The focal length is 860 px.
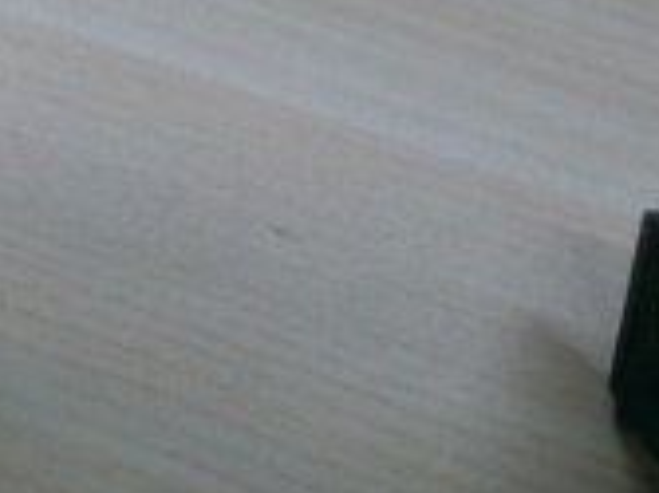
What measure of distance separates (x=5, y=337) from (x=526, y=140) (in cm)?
7.3

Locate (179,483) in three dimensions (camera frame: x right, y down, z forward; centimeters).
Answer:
(-1.7, 2.6, 9.5)

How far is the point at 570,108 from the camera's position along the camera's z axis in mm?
126

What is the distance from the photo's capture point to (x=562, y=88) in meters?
0.127

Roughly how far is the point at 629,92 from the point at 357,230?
0.045 m

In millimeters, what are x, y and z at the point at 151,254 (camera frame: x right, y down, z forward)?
(-22, 1, 105)

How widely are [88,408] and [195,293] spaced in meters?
0.019

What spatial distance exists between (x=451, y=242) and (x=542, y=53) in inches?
1.34

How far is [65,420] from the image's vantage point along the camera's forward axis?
95 millimetres

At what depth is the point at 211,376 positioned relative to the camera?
10.1 centimetres

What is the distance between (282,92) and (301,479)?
0.051m

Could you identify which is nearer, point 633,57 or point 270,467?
point 270,467

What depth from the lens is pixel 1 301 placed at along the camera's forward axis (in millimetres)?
98

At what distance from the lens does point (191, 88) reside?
0.115 metres

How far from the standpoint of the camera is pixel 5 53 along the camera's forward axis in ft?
0.366

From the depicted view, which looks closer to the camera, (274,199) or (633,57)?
(274,199)

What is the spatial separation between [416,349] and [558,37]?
0.174 feet

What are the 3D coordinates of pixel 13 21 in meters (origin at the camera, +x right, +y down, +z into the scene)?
(-0.044, -0.032, 0.114)

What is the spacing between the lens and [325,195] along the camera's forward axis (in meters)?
0.113

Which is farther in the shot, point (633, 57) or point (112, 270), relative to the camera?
point (633, 57)

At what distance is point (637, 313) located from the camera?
0.092 metres
